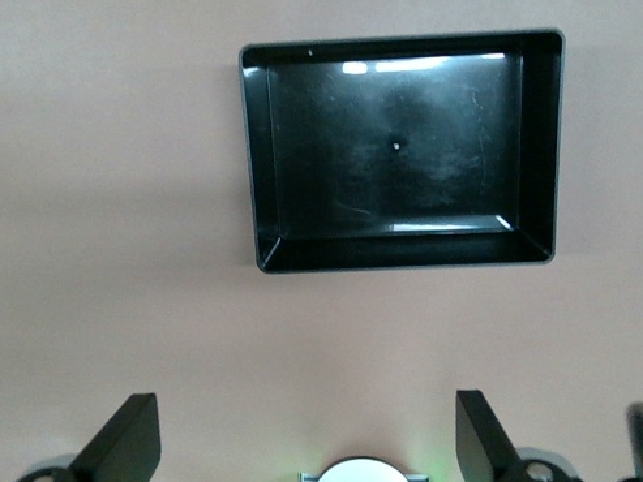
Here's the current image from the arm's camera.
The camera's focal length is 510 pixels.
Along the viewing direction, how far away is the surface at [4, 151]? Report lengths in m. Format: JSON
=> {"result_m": 0.641}
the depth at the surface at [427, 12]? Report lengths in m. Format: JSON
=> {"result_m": 0.555}
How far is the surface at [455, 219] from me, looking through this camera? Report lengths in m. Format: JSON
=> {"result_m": 0.618}
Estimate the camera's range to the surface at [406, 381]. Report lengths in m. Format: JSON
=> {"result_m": 0.685}
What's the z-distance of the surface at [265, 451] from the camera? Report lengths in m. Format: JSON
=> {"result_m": 0.735}
